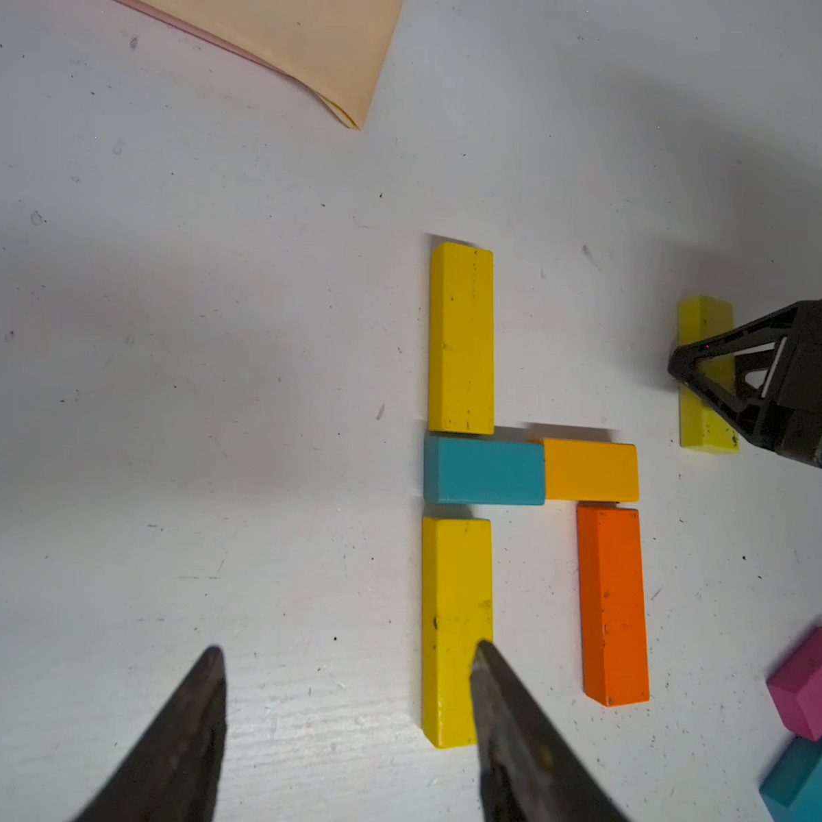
**Question:** Project the fingertip-to-yellow block @ (459, 540) vector onto the approach axis: how long is it? In m, please.
**Answer:** 0.101

**Question:** What is the projected distance from the fingertips to the orange block @ (614, 638) along the approach direction? In m, please.
**Answer:** 0.095

**Question:** Looking at the image, how far left or right of the fingertips is the yellow block @ (459, 540)? In m, please.
**Answer:** right by 0.053

**Question:** Is the teal block @ (477, 472) to your left, gripper-wise? True or false?
**Answer:** False

**Question:** What is the lateral distance, with direction, from the gripper tips to the orange block @ (614, 638)? In m, please.
**Answer:** right by 0.136

